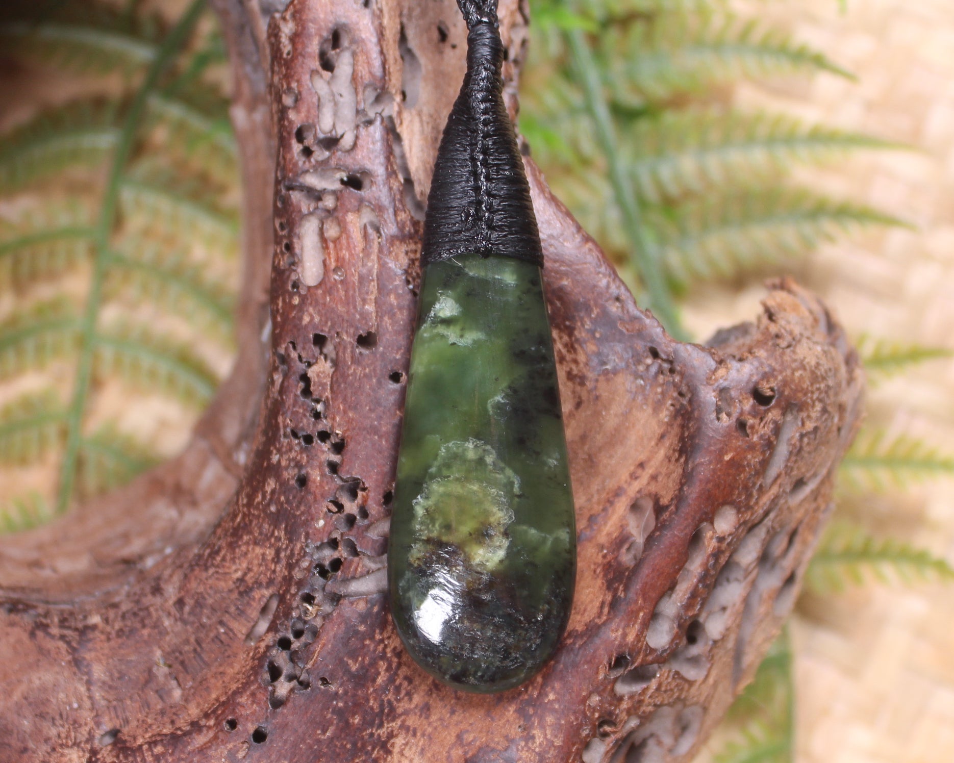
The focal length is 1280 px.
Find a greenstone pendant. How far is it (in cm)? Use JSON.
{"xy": [484, 480], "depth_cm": 12.4}
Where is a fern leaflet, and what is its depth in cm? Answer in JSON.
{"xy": [728, 150], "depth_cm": 18.9}
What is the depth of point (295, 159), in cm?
13.3
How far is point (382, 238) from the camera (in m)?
0.132
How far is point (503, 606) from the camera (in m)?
0.124
